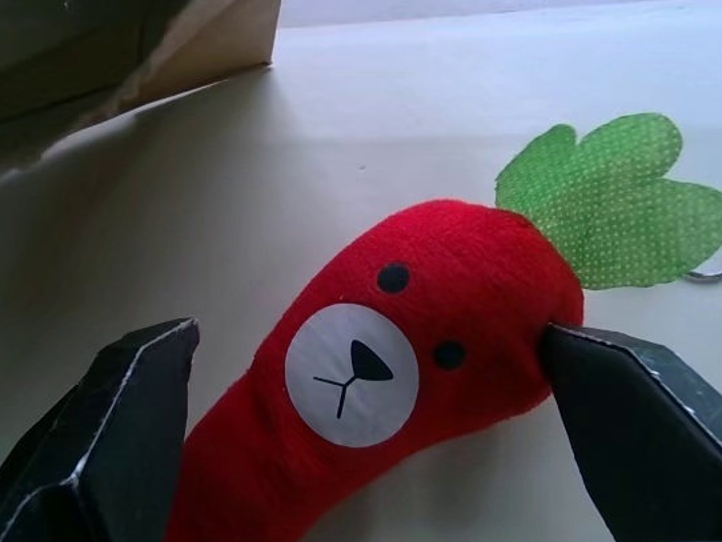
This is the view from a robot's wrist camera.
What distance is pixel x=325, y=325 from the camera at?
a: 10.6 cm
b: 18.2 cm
a
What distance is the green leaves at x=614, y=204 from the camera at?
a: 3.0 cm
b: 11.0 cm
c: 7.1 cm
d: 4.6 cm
b
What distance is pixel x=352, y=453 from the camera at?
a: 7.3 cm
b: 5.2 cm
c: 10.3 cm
c
